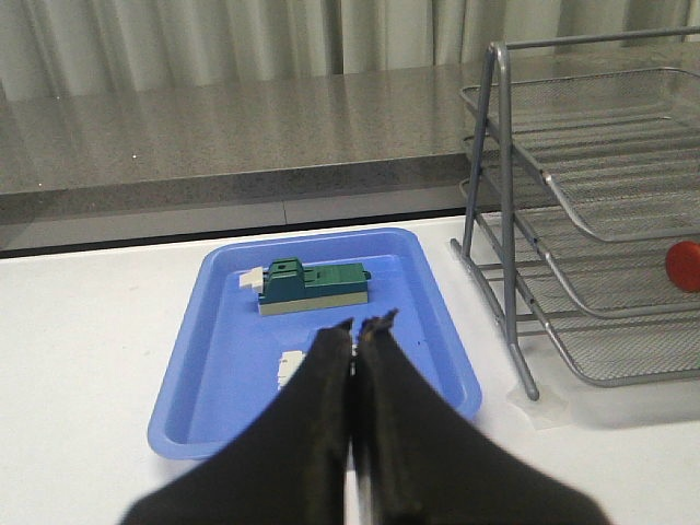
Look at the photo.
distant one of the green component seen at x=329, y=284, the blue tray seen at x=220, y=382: The green component.
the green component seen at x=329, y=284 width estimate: 47 millimetres.
